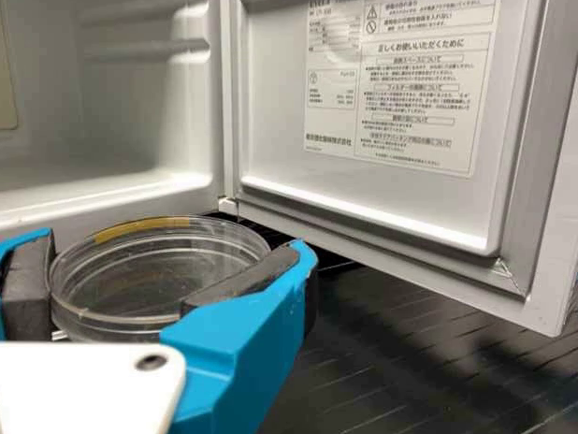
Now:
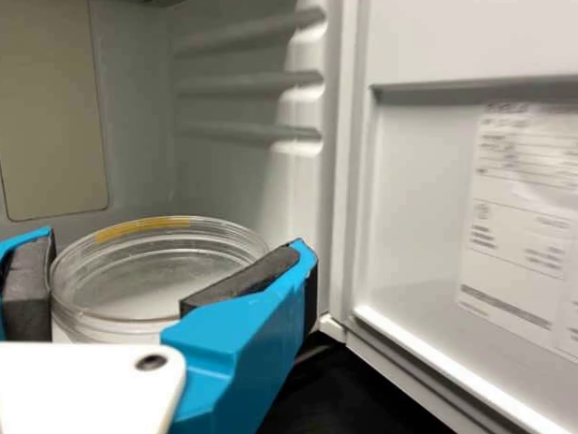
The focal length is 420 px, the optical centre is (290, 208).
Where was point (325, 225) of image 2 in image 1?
[216, 118]
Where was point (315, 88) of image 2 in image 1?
[201, 5]
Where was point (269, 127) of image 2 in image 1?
[166, 43]
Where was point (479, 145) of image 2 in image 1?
[308, 31]
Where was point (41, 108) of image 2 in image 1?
out of view
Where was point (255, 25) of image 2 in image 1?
out of view
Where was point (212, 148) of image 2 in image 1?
[117, 70]
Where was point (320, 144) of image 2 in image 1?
[208, 51]
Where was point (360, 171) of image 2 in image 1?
[238, 68]
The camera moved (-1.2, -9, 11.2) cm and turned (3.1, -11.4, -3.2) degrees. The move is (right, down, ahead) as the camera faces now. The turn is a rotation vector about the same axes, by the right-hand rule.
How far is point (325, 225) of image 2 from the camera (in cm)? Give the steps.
In image 1: (216, 118)
Lens distortion: small
With the camera's turn undone = (216, 118) rotated by (-3.1, 11.4, 3.2) degrees = (305, 141)
Parallax in y = 141 - 225 = -84 px
Pixels from centre = 141 - 208 = -67 px
Depth = (focal length × move down - pixels from centre × move ahead) / parallax = (420 × (-9) - (-67) × 11.2) / (-84) = (-3780 - (-750.4)) / (-84) = -3029.6 / (-84) = 36.1 cm
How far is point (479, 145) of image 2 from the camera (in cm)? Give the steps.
In image 1: (308, 31)
Lens distortion: small
With the camera's turn undone = (308, 31) rotated by (-3.1, 11.4, 3.2) degrees = (402, 56)
Parallax in y = 56 - 145 = -89 px
Pixels from centre = 56 - 208 = -152 px
Depth = (focal length × move down - pixels from centre × move ahead) / parallax = (420 × (-9) - (-152) × 11.2) / (-89) = (-3780 - (-1702.4)) / (-89) = -2077.6 / (-89) = 23.3 cm
